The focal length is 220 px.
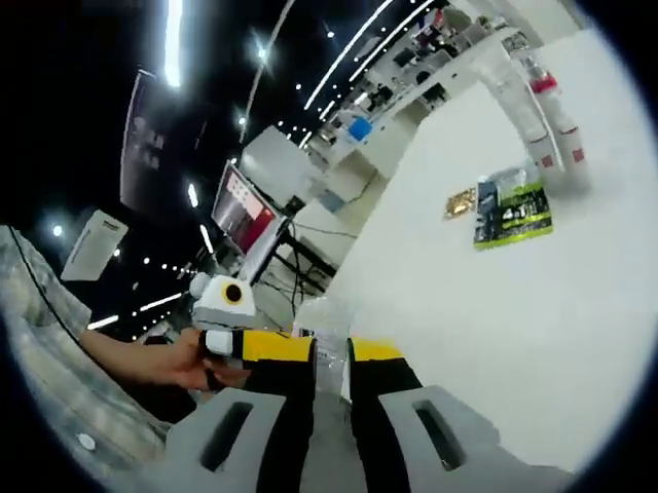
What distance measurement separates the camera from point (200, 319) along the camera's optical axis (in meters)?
0.21

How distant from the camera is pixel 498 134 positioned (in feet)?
1.10

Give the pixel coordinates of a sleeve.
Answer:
(36, 339)

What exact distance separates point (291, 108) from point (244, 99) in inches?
77.85

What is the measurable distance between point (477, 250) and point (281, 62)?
4418 mm

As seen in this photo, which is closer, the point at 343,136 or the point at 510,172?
the point at 510,172

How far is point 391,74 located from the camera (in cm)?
416.1

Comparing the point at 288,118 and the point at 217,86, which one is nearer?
the point at 217,86

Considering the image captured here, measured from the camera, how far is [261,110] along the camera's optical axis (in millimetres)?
3946

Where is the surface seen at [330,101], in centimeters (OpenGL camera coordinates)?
(-2.4, 398.4, -519.9)

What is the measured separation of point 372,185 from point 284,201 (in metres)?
2.10

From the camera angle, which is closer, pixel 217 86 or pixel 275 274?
pixel 275 274

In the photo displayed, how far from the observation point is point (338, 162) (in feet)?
11.55

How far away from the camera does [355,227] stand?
3037mm

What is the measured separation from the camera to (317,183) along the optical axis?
4.42 meters

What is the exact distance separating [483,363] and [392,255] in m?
0.29

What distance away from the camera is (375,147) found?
278.5cm

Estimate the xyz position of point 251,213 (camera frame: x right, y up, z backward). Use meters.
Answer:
(-0.247, 0.091, -0.638)
